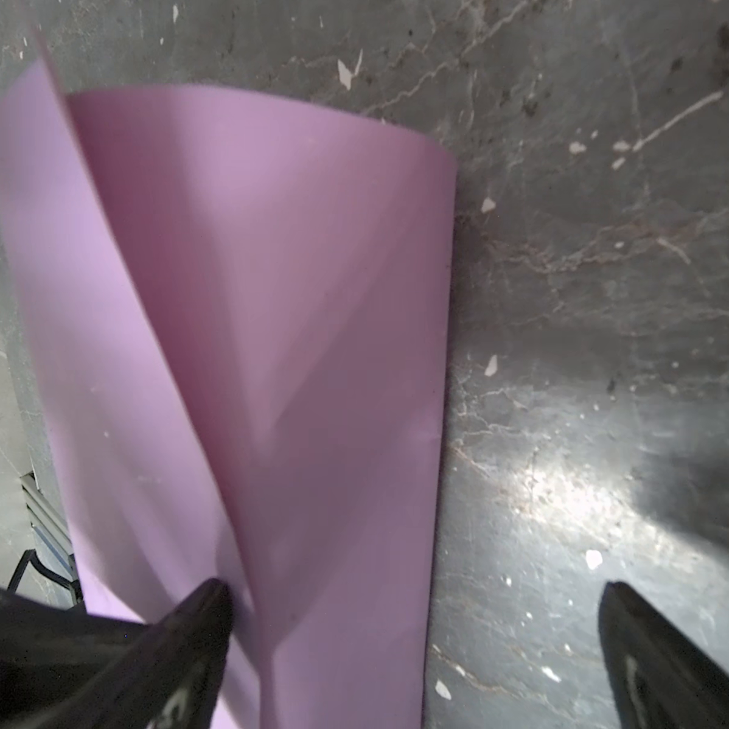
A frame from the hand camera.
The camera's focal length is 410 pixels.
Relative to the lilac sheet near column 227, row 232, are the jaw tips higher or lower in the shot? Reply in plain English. In the shot, the jaw tips appear lower than the lilac sheet near column 227, row 232.
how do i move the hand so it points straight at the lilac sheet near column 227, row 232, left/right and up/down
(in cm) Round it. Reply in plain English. Slide 3cm left and 8cm up.
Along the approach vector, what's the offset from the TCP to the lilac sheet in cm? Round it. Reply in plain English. 1cm in the pointing direction.
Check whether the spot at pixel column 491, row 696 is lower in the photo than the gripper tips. Yes.
